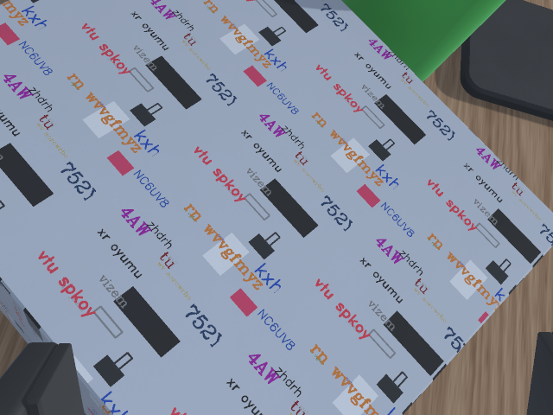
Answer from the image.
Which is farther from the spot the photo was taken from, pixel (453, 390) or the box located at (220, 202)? Pixel (453, 390), I'd say.
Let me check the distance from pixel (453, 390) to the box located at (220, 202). Around 151 mm, point to point.
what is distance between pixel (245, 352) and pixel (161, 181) It's about 58 mm.
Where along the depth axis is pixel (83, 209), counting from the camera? The depth is 193 mm.
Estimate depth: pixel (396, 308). Roughly 203 mm.
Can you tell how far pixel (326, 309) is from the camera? Its depth is about 198 mm.
